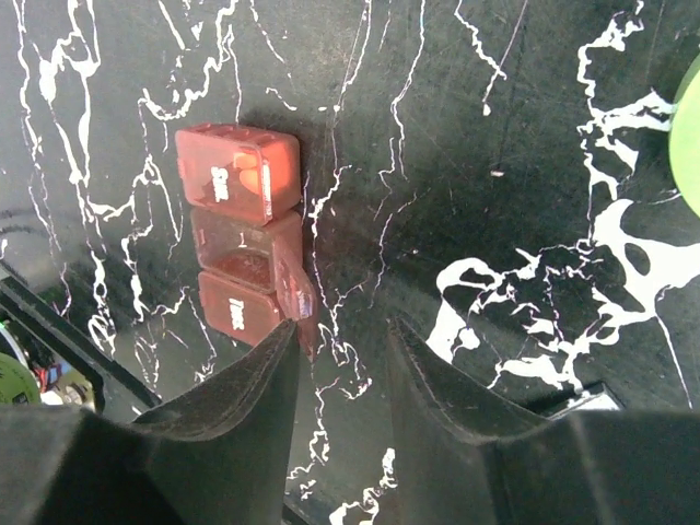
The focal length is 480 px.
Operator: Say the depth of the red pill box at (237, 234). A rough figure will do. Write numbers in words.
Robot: seventeen centimetres
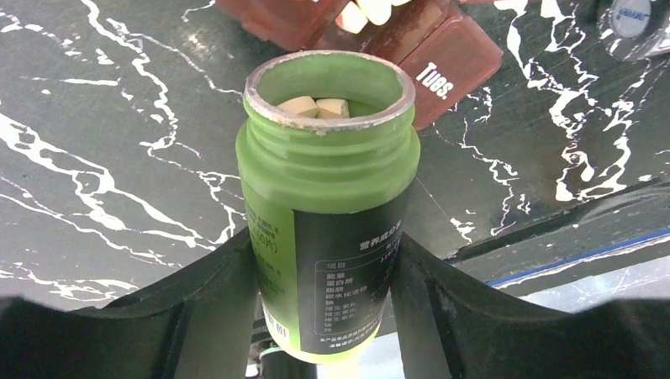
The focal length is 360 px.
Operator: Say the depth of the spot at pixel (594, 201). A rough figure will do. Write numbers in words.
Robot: twenty-four centimetres
